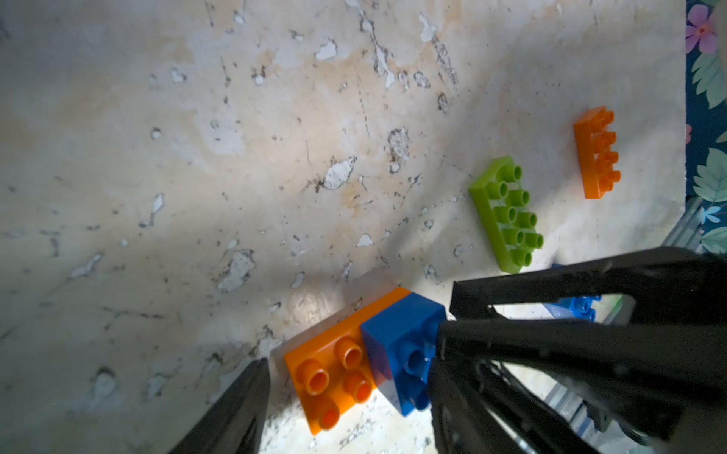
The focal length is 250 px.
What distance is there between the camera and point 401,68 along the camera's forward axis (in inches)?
4.85

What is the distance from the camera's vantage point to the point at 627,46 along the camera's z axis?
24.8 centimetres

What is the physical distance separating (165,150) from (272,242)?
1.76 inches

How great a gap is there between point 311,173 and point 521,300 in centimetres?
9.7

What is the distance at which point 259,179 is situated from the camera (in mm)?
96

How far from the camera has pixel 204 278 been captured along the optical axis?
0.090 m

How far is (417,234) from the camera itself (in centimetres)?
13.4

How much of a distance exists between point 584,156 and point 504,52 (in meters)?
0.119

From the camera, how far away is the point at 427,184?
0.443 ft

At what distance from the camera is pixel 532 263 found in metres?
0.189

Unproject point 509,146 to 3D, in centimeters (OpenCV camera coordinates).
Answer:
(10.5, -5.1, 16.7)

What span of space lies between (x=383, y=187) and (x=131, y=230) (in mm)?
97

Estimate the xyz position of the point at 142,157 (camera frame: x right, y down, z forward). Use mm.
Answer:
(-66, -21, 80)

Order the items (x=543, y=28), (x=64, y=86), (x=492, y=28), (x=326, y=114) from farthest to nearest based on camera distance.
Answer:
(x=543, y=28) → (x=492, y=28) → (x=326, y=114) → (x=64, y=86)

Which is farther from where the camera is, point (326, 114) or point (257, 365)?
point (326, 114)

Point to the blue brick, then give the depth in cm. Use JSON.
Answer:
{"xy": [402, 333], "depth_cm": 9.8}

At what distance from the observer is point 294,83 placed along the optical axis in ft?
0.328

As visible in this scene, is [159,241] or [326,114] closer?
[159,241]
